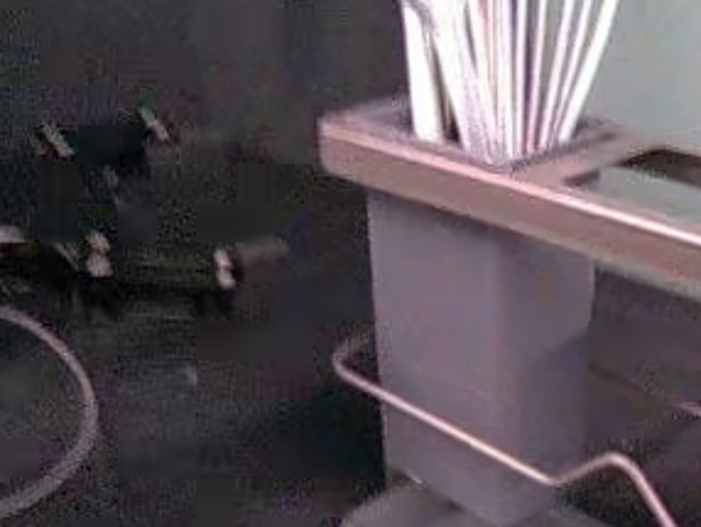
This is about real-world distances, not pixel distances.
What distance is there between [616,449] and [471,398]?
5.85 inches

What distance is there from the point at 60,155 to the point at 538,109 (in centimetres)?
20.2

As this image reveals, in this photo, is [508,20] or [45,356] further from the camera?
[45,356]

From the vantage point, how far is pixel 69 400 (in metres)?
0.466

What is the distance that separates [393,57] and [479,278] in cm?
69.1

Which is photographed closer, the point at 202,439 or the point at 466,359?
the point at 466,359

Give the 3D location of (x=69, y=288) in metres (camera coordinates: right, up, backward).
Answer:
(-0.098, -0.009, -0.362)

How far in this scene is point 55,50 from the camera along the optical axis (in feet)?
2.665

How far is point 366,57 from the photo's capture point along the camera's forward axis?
92.1cm

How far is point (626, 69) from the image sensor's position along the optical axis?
86.3 centimetres

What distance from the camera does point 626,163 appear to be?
0.255 m

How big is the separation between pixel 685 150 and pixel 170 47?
0.657m

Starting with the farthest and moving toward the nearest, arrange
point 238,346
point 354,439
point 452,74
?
1. point 238,346
2. point 354,439
3. point 452,74

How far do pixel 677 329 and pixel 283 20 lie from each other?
19.98 inches

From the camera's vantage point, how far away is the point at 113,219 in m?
0.371

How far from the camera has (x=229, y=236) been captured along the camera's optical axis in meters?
0.643

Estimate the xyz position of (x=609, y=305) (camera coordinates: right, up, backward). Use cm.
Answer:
(14.7, -2.4, -53.5)

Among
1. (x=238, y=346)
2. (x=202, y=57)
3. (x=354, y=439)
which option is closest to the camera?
(x=354, y=439)

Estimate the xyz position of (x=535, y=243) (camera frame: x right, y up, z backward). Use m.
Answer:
(0.051, 0.005, -0.261)

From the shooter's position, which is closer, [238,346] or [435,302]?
[435,302]

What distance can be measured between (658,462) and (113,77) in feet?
1.954

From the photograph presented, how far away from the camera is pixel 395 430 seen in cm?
32.1

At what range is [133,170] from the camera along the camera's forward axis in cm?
41.8
